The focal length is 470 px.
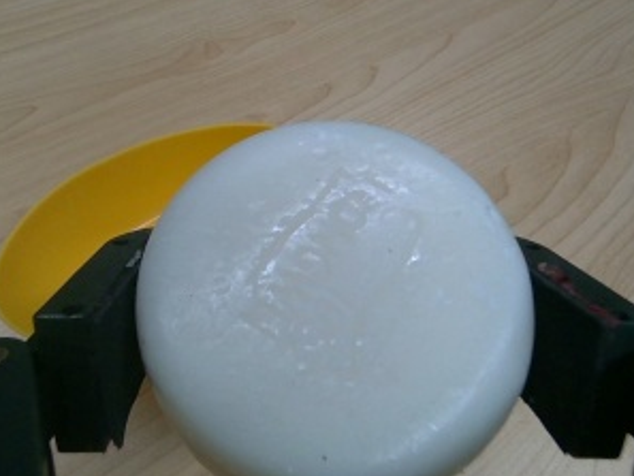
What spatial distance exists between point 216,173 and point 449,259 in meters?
0.040

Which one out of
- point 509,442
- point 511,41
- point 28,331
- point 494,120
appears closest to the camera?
point 28,331

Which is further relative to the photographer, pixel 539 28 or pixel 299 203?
pixel 539 28

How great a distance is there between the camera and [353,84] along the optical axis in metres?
0.274

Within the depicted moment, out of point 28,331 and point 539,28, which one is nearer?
point 28,331

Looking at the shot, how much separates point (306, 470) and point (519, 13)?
35.4cm

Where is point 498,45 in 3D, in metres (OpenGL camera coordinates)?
(0.116, 0.124, -0.309)

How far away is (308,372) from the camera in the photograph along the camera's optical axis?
0.215ft

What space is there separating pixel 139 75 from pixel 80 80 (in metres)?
0.033

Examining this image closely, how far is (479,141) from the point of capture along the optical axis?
0.876ft

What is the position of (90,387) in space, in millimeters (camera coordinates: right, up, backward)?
(-33, -22, -65)

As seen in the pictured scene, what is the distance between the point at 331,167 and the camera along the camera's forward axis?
3.05 inches

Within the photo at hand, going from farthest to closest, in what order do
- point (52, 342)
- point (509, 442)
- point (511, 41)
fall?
point (511, 41) → point (509, 442) → point (52, 342)

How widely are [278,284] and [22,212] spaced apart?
190 millimetres

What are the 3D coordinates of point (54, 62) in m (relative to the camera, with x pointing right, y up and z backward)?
(-0.149, 0.100, -0.248)

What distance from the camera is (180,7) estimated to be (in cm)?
28.4

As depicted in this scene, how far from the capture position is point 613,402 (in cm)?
7.3

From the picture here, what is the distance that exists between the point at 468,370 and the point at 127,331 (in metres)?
0.053

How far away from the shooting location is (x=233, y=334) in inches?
2.64

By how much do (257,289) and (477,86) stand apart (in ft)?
0.859

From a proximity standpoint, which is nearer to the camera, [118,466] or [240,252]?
[240,252]

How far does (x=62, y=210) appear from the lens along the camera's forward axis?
0.154m

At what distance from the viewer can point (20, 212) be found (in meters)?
0.204
